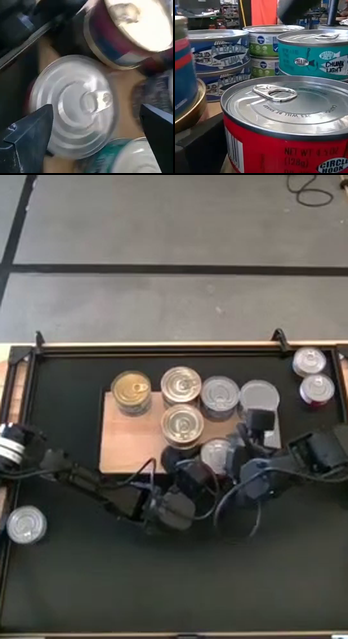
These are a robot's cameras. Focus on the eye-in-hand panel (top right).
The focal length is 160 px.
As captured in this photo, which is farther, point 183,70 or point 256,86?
point 256,86

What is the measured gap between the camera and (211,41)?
14.3cm

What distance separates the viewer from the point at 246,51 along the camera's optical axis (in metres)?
0.171

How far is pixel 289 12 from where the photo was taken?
0.304 ft

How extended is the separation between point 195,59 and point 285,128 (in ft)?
0.378

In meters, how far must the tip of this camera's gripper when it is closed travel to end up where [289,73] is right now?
0.047

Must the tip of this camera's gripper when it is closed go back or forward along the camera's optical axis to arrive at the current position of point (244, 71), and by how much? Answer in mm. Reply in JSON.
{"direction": "forward", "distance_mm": 66}

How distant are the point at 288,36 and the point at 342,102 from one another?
0.100 m

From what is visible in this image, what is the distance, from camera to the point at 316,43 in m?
0.117

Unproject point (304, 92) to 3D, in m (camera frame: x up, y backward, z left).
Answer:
(-0.003, -0.095, -0.027)

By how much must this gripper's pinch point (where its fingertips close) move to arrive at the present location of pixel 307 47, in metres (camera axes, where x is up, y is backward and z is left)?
(0.051, -0.014, -0.012)

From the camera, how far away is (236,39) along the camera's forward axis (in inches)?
6.10

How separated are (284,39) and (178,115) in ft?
0.368

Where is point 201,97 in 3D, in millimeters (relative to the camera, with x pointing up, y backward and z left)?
(-6, -94, 34)

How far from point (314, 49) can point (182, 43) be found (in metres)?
0.088

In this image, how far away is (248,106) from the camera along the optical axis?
0.080 m

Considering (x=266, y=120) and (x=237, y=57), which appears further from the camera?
(x=237, y=57)

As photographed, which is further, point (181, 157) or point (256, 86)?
point (256, 86)

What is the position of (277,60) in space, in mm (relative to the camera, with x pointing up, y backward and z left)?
(32, -189, -20)

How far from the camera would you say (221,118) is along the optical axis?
90mm

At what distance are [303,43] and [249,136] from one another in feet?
0.293

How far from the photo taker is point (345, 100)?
0.082 m

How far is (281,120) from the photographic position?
0.224ft

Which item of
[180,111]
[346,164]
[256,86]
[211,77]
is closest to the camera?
[346,164]

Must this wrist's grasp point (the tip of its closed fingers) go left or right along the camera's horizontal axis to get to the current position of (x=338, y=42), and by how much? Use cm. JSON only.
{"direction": "right", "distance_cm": 3.5}

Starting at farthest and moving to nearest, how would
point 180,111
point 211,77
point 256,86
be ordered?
point 211,77
point 256,86
point 180,111

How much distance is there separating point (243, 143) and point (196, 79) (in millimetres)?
50
